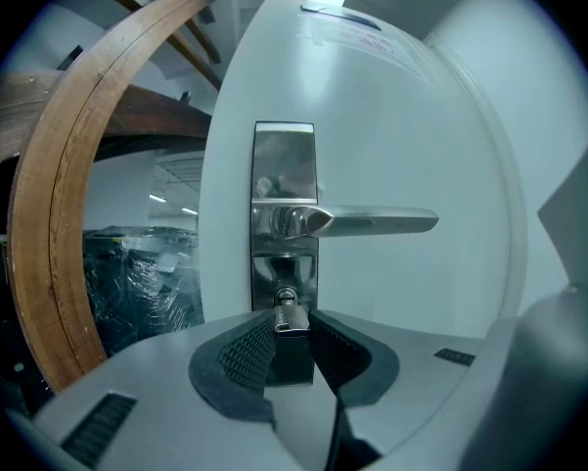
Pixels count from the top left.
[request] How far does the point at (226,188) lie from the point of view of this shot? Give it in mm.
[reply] Around 136 mm.
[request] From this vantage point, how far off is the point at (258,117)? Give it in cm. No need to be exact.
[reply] Around 14 cm.
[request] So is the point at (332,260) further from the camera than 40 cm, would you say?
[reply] No.
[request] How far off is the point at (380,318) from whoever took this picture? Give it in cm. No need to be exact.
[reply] Around 16 cm.
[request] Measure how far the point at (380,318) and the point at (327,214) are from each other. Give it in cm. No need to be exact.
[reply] Around 16 cm.
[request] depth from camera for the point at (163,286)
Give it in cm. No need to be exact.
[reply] Around 50 cm.
